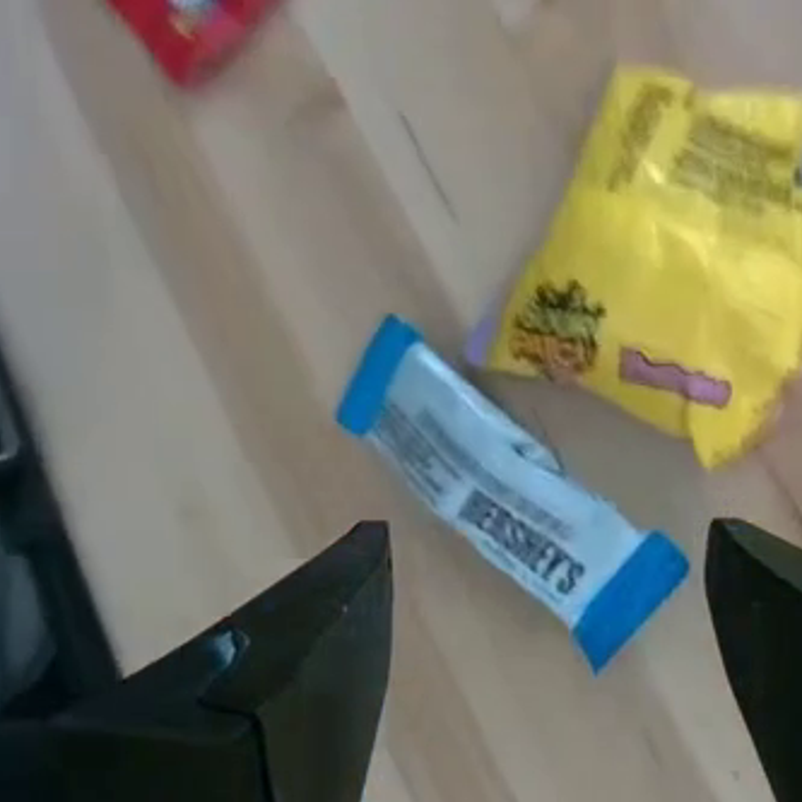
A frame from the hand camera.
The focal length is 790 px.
**Question:** which direction does the blue-and-white wrapper at 506,492 need to be dragged to reach the crinkled yellow packet at 709,285, right or left?
Options: right | left
**Answer:** right

**Question:** When the crinkled yellow packet at 709,285 is moved to the blue-and-white wrapper at 506,492, is the motion up or down in the image?
Options: down | up
**Answer:** down

**Question:** With a forward move of 12cm, do the fingertips end up short of where they'd be level with the blue-and-white wrapper at 506,492?
Options: No | Yes
**Answer:** No

